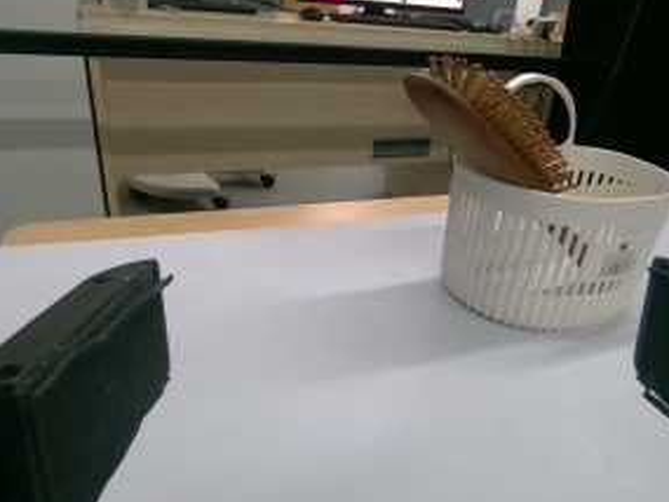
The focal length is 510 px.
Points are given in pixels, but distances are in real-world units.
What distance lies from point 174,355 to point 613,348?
284 mm

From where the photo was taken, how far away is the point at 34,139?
127.4cm

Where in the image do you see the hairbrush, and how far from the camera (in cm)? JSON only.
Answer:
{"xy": [487, 118], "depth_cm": 28.2}

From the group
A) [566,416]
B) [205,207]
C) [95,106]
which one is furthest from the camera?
[205,207]

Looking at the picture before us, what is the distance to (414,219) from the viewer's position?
1.689 feet

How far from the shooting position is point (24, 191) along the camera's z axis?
4.326 ft

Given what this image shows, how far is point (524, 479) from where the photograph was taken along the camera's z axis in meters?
0.237

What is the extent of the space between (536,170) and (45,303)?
0.326 m

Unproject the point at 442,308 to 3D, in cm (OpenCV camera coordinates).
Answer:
(7.8, 4.2, 36.8)

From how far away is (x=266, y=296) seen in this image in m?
0.368

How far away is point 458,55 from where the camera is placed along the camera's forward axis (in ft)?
4.199

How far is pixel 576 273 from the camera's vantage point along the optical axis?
0.322 metres

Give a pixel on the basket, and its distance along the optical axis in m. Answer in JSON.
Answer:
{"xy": [555, 242], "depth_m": 0.312}

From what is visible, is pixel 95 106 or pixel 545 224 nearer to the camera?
pixel 545 224

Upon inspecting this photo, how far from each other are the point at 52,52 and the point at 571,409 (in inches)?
41.49

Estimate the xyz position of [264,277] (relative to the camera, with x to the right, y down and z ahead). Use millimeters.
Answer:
(-53, 21, 390)

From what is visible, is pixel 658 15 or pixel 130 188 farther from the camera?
pixel 130 188

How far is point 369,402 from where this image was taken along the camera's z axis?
27.7 cm
